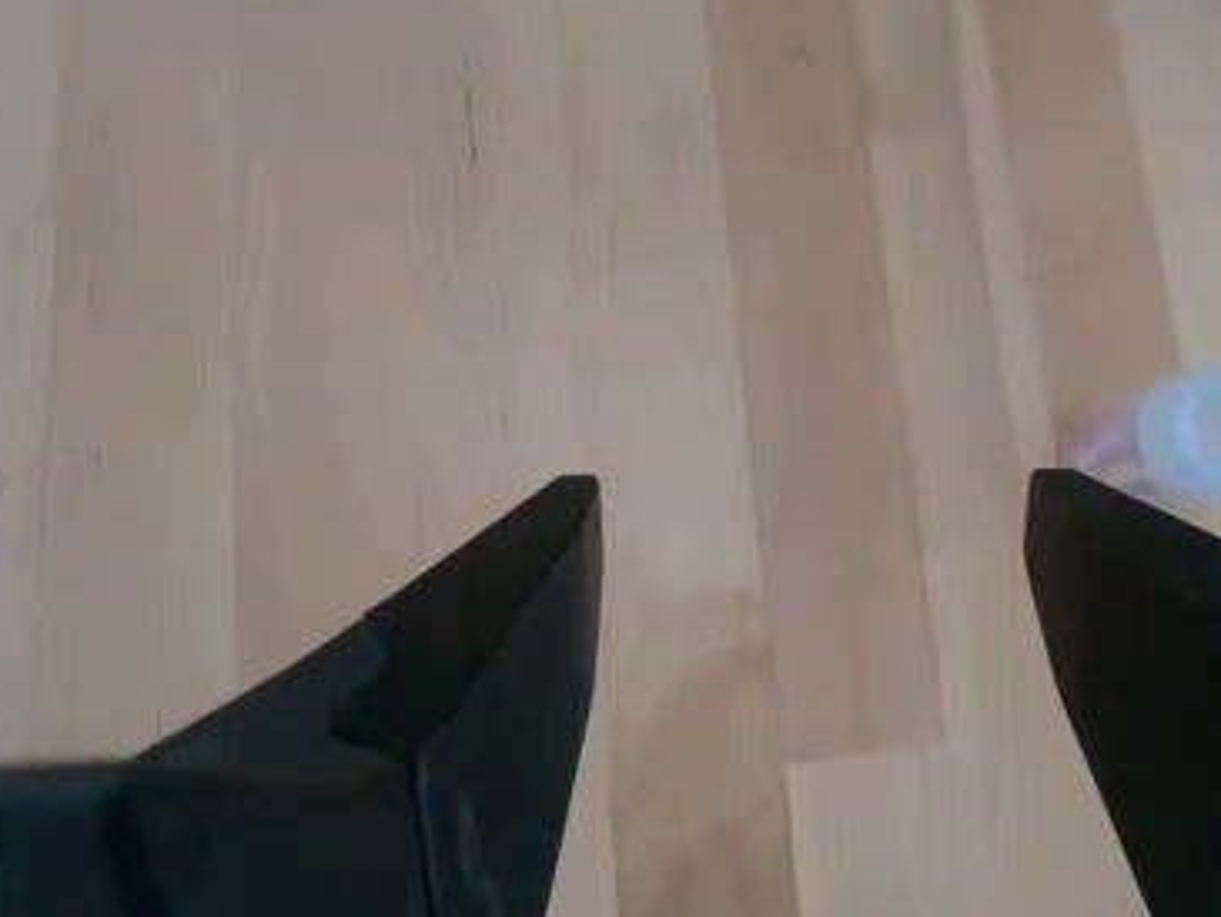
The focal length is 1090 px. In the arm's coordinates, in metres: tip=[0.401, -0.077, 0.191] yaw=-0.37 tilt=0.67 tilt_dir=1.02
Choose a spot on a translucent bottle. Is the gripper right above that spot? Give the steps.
Translucent bottle: at (1189, 446)
Spot straight below the gripper: (654, 632)
Gap right in the picture ≈ 0.130 m
Gap up in the picture ≈ 0.044 m
Picture right, in the arm's axes = (cos(yaw), sin(yaw)) = (cos(-0.37), sin(-0.37)) = (0.932, -0.362)
Picture up, in the arm's axes = (-sin(yaw), cos(yaw)) = (0.362, 0.932)
Move = gap right × picture right + gap up × picture up = 0.130 × (0.932, -0.362) + 0.044 × (0.362, 0.932) = (0.137, -0.006) m
Target = tip + move = (0.401, -0.077) + (0.137, -0.006) = (0.538, -0.083) m
Distance to move = √(0.137² + (-0.006)²) = 0.137 m
Lined up (within 0.02 m)? 0.137 ≥ 0.02, so no
